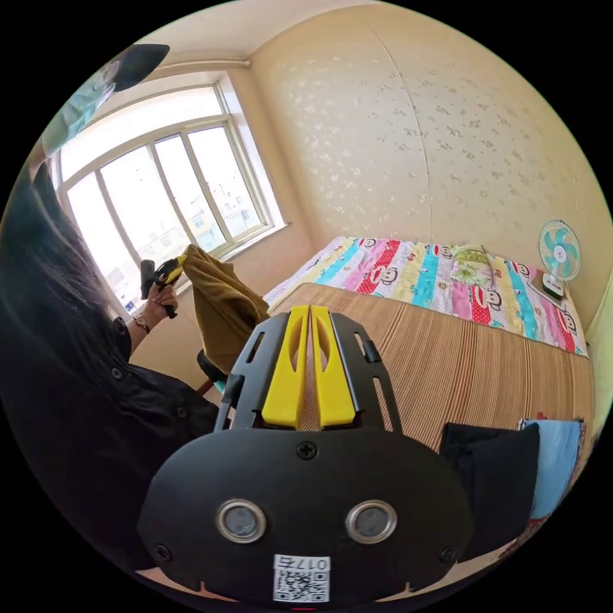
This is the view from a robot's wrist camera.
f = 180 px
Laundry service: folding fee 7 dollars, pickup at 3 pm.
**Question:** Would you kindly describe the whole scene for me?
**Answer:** This is a fisheye view of a bedroom with a large bright window, patterned wallpaper and a bed covered with a brown striped mat and a colorful cloth. A person in dark clothing on the left is using a handheld gripper to hold a mustard-brown garment. Folded dark and light blue fabric lies on the near side of the bed, and a small fan stands at the far right.

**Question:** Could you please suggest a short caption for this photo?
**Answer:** Handling clothes beside a bed

**Question:** I'd like the distance from the camera to the bed @ (447, 357). Report lengths in feet. Return JSON.
**Answer:** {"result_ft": 1.9}

**Question:** How much extra depth does the point at (271, 257) have over the point at (367, 283) in feet? Return JSON.
**Answer:** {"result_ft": 2.5}

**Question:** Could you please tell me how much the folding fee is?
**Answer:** 7 dollars

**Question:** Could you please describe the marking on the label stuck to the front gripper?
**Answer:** The white label has a black QR code with some printed characters above it.

